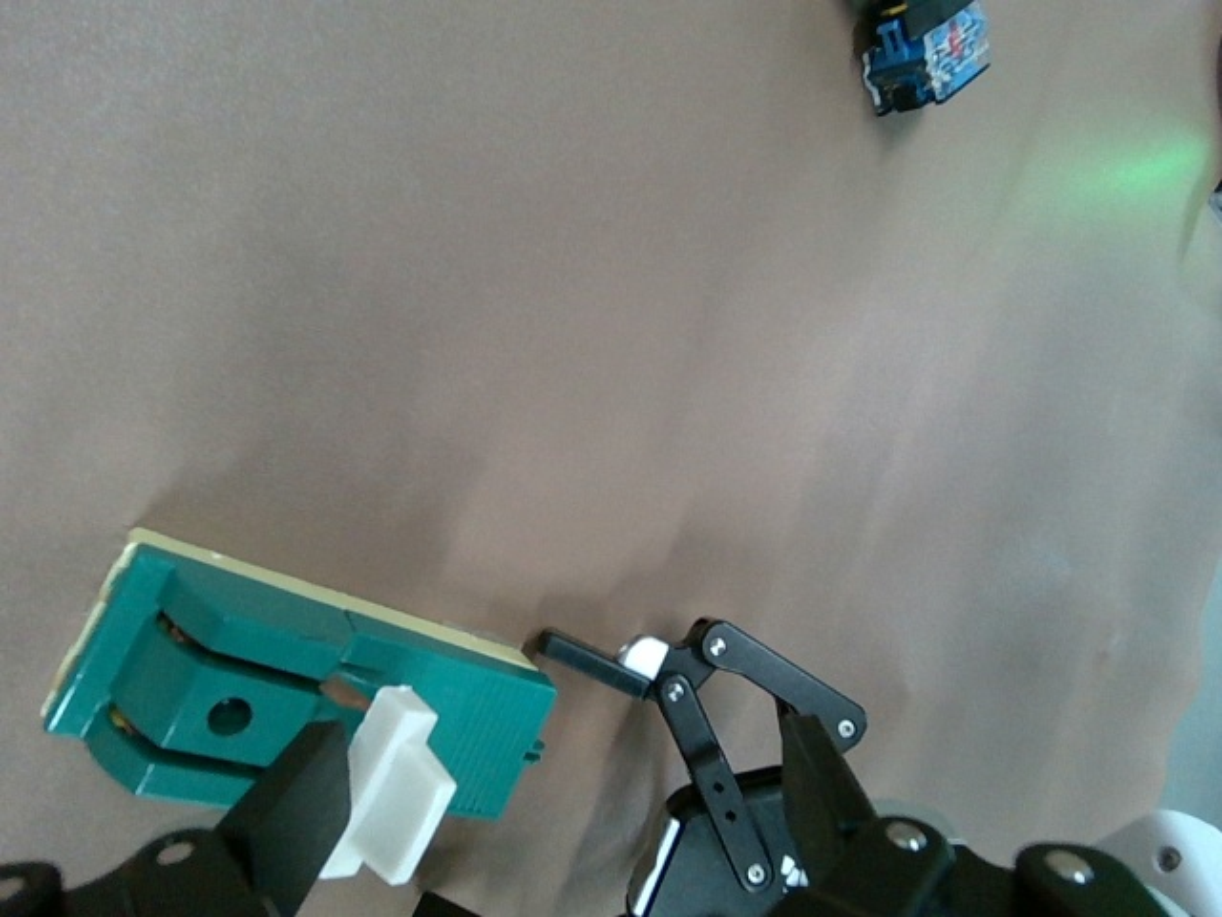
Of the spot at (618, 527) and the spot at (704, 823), the spot at (704, 823) is higher.
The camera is 21 cm above the table.
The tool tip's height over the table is 7 cm.
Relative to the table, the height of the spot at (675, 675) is 3 cm.
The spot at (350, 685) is 4 cm above the table.
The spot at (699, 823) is 5 cm above the table.
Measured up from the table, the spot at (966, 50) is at 3 cm.
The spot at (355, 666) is 4 cm above the table.
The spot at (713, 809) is 5 cm above the table.
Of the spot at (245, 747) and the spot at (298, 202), the spot at (245, 747) is higher.
